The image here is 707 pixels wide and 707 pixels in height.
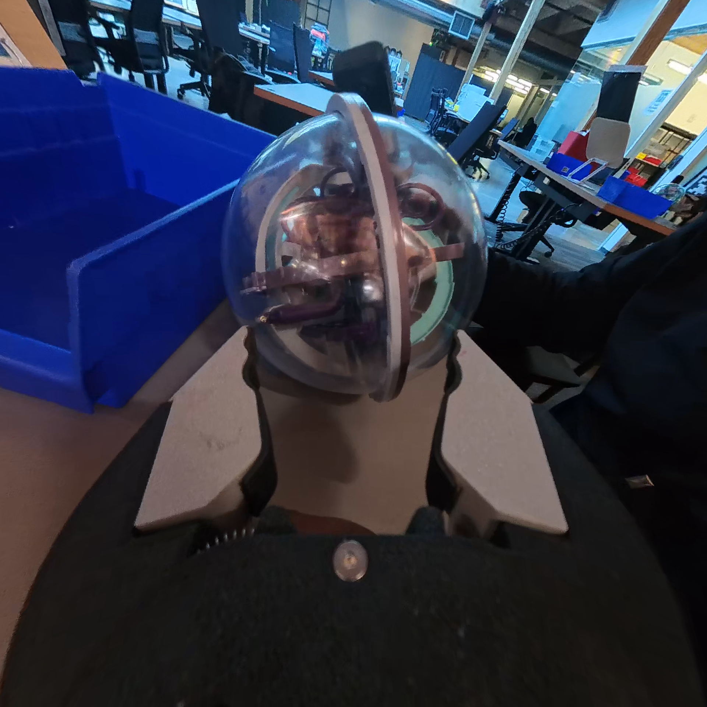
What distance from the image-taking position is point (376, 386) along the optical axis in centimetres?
12.9

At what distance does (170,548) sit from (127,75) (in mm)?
4674

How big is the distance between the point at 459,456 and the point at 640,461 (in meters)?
0.310

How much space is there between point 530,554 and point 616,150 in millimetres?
2731

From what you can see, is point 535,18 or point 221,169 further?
point 535,18

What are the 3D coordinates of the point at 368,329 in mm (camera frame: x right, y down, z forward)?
(6, -10, 116)

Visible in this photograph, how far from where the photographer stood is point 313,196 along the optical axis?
0.390 ft

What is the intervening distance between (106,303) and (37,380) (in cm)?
4.9

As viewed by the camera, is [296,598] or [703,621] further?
[703,621]

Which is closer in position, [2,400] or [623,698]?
[623,698]

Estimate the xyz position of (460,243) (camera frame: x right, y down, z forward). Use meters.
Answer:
(0.046, -0.047, 0.127)

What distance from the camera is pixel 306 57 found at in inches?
99.68

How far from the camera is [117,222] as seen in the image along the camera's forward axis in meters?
0.298

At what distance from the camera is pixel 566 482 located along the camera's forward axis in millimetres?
66

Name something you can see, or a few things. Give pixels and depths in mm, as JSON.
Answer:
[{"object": "large blue bin", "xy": [115, 229], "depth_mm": 290}, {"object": "table", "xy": [57, 459], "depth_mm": 149}, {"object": "maze ball", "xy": [325, 248], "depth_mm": 115}, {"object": "small silvery glint", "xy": [369, 288], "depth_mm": 112}]

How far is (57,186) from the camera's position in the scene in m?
0.276

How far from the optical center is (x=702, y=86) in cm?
366.3

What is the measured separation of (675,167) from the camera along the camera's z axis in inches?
136.45
